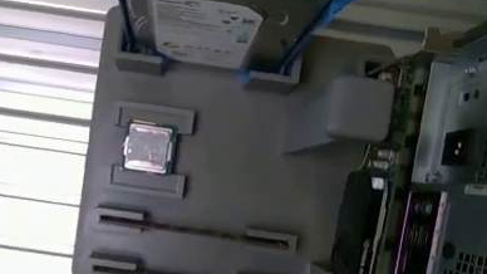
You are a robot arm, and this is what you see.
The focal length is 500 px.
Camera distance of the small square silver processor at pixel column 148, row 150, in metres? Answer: 0.354
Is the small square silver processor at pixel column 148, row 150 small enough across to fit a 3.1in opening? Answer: Yep
